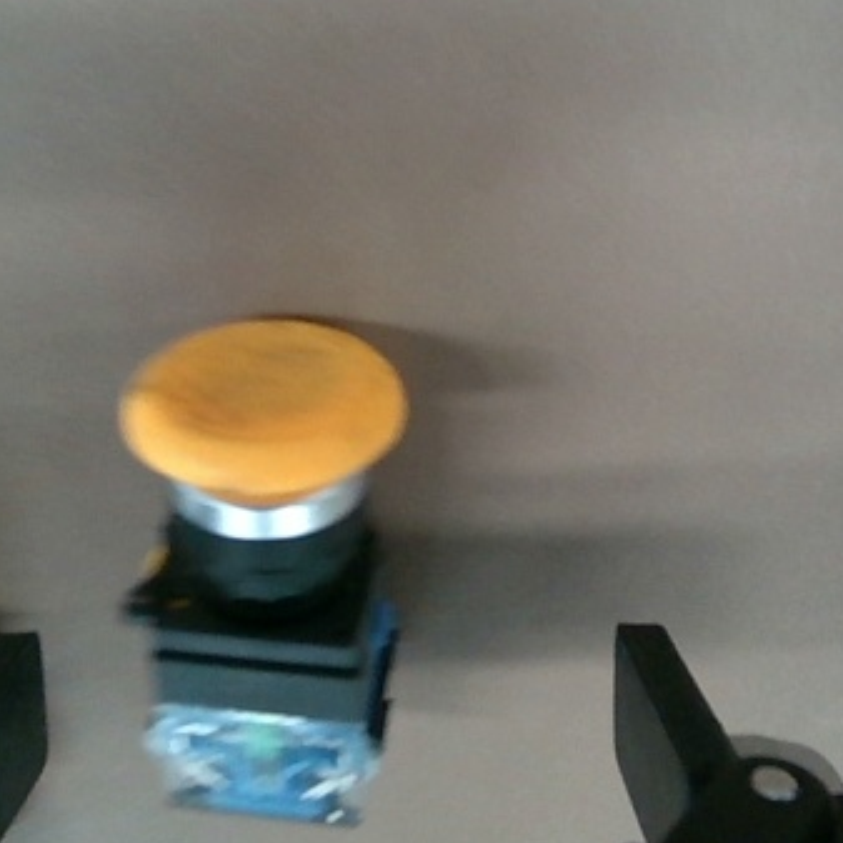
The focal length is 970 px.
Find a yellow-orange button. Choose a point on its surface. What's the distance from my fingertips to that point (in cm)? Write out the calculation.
Where the fingertips would meet: at (334, 650), depth ≈ 16.4 cm
Yellow-orange button: at (256, 411), depth ≈ 13.0 cm
Forward = object depth - fingertip depth = 13.0 - 16.4 = -3.4 cm
Right of the fingertips ≈ -0.8 cm
Down from the fingertips ≈ -4.5 cm
Straight-line distance = √(forward² + right² + down²) = √((-3.4)² + (-0.8)² + (-4.5)²) = 5.7 cm
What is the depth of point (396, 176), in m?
0.14
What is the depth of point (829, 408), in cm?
14.8
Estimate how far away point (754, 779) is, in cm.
10.5
